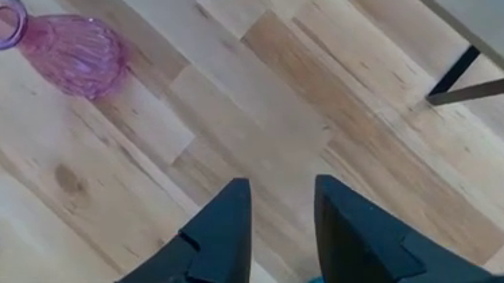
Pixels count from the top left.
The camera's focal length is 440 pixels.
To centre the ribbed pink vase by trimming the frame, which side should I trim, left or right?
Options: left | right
right
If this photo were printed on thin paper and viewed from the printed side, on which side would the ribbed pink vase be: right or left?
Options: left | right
left
